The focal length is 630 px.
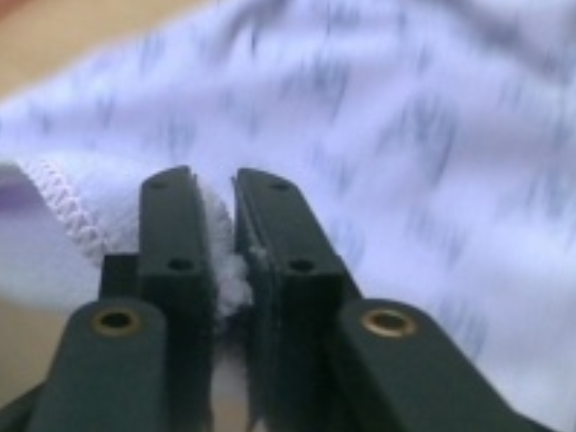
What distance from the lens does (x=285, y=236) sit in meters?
0.088

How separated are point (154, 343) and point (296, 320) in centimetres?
2.0

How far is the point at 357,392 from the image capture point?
0.067 m

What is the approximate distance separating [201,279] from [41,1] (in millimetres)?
492

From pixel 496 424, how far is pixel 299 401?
0.090ft

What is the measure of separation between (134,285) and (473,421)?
0.043 m

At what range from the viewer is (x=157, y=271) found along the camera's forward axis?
0.077m

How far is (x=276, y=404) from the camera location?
8.1 cm

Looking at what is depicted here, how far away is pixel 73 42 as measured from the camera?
43.1 cm

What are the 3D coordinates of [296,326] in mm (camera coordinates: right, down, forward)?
(1, 13, 79)

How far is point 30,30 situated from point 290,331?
1.498 ft

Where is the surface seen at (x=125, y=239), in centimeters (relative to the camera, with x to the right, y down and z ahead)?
(-3.2, 0.5, 12.3)

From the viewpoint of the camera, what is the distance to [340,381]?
0.234ft

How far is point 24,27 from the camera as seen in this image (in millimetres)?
461

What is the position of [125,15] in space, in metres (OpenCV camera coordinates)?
(-0.118, -0.147, 0.444)

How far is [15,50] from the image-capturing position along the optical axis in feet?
1.437

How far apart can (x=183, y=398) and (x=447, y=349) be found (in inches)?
1.27

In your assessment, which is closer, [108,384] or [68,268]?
[108,384]

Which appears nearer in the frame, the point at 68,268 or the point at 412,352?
the point at 412,352

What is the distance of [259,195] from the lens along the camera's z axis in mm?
101
